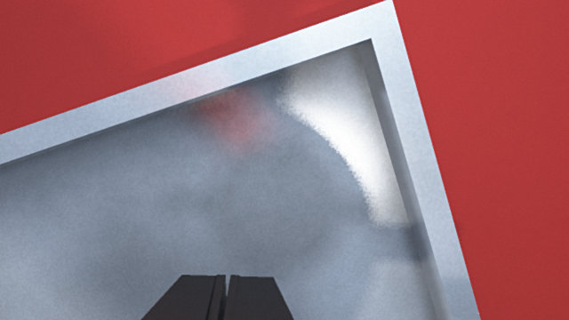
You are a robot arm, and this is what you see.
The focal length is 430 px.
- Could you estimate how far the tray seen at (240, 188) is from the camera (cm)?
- 12.8 centimeters.
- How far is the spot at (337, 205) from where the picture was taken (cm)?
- 12.8 centimeters.
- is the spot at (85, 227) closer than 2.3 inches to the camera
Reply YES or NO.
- NO.
